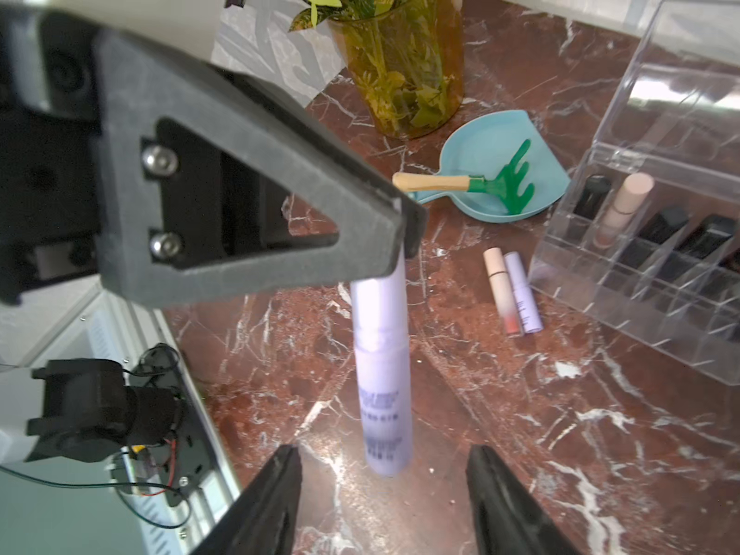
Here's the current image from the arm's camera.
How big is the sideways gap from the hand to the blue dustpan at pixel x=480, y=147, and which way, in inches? That's 5.0 in right.
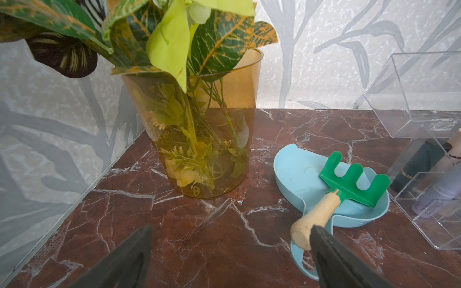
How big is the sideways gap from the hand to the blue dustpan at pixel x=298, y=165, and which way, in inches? That's 4.6 in right.
